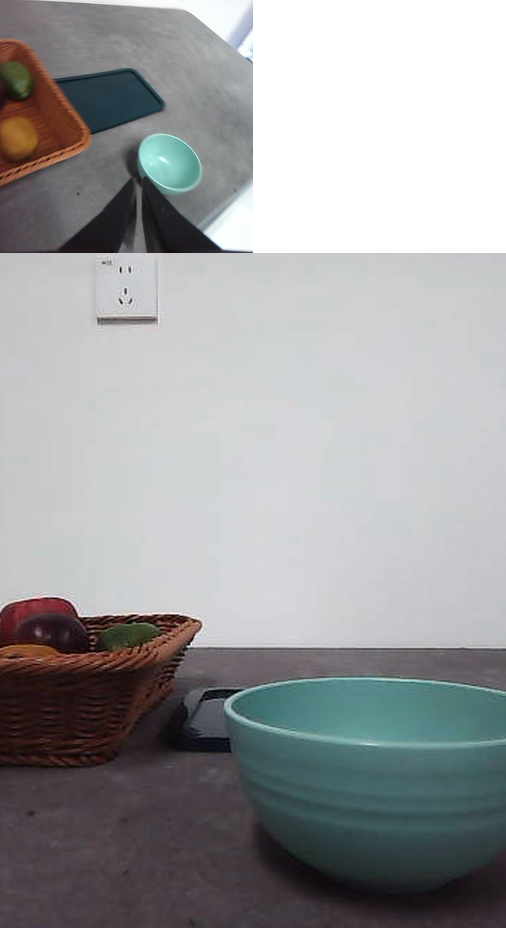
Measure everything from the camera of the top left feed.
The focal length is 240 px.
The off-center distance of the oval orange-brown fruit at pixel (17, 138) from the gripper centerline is 181 mm to the left.
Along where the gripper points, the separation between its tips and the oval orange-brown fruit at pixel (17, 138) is 220 mm.
